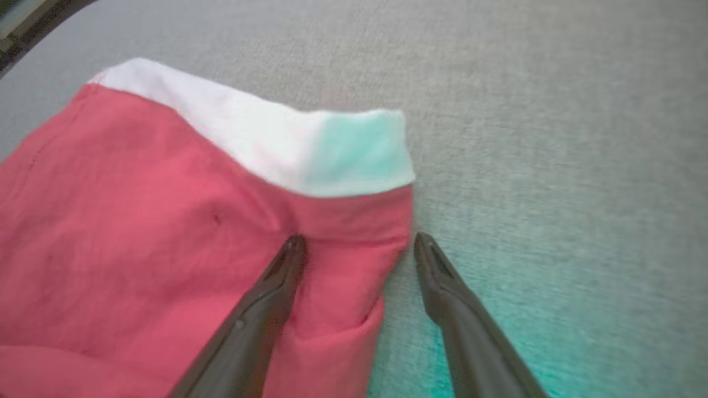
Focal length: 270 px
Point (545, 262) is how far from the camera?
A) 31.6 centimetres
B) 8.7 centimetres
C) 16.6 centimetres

B) 8.7 centimetres

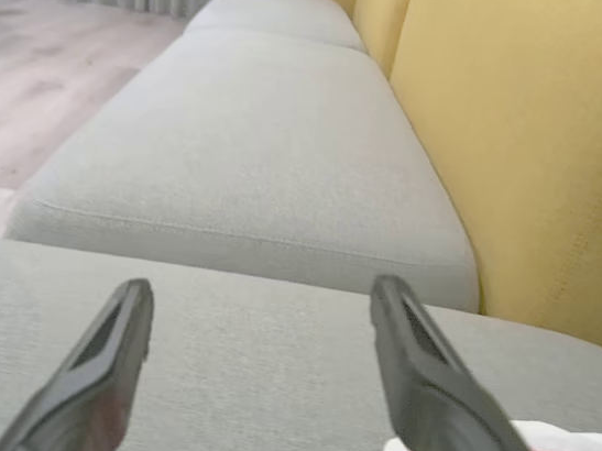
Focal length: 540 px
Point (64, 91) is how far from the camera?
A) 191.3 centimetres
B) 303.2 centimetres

A) 191.3 centimetres

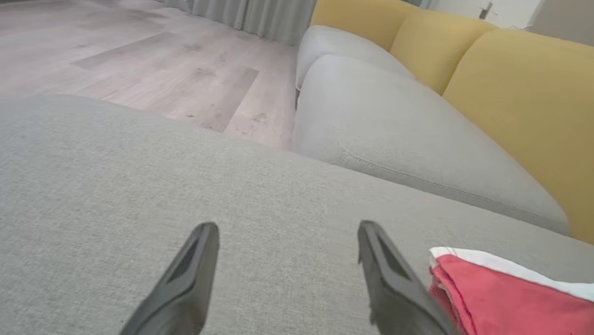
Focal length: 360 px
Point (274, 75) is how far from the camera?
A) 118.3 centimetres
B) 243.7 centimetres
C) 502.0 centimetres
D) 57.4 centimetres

B) 243.7 centimetres

